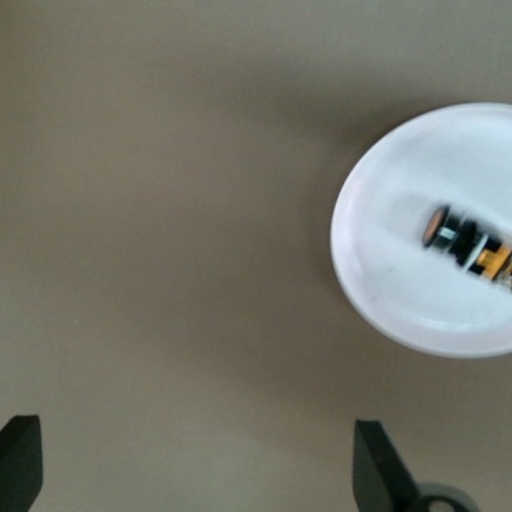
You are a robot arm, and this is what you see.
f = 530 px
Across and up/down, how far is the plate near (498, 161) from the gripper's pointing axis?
184 mm to the right and 88 mm up
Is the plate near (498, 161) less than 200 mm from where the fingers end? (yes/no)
no
